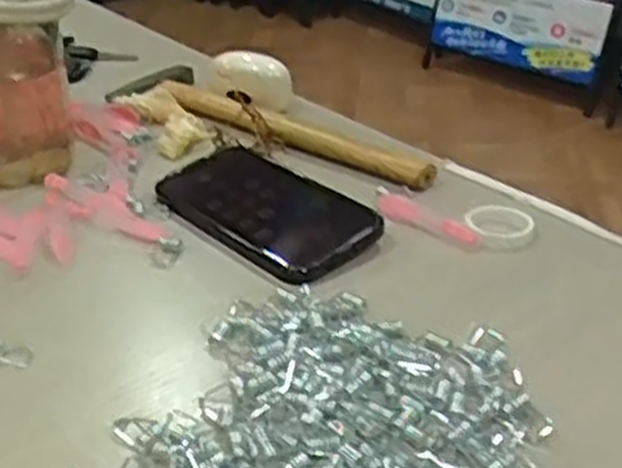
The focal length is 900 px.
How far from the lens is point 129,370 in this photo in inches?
17.13

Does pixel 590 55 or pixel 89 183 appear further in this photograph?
pixel 590 55

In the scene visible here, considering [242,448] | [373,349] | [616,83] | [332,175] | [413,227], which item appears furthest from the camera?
[616,83]

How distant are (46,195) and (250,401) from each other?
0.251 m

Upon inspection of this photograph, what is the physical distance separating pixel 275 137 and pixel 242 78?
86mm

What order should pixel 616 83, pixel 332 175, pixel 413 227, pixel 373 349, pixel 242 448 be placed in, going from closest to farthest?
pixel 242 448 → pixel 373 349 → pixel 413 227 → pixel 332 175 → pixel 616 83

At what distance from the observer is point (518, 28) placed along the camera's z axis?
2839 mm

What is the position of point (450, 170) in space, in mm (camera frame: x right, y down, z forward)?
(94, -43, 611)

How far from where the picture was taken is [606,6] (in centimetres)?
259.9

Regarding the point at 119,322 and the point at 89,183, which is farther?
the point at 89,183

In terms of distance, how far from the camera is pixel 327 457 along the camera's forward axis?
37.1 cm

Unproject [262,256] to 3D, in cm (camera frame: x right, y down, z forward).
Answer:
(-2.7, 1.3, 51.0)

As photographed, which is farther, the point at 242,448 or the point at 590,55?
the point at 590,55

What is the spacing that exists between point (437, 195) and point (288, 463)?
25.6 cm

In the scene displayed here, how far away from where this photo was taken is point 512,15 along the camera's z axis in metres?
2.844

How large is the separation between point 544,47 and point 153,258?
2.483m

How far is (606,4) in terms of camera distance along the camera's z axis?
2585 millimetres

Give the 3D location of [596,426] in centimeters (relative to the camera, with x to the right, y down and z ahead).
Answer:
(12.0, 8.1, 39.2)

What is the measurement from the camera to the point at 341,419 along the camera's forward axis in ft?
1.270

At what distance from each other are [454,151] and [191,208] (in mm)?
2146

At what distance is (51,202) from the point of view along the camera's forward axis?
0.572 meters

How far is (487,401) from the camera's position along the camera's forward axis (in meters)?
0.401

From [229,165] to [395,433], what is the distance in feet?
0.852
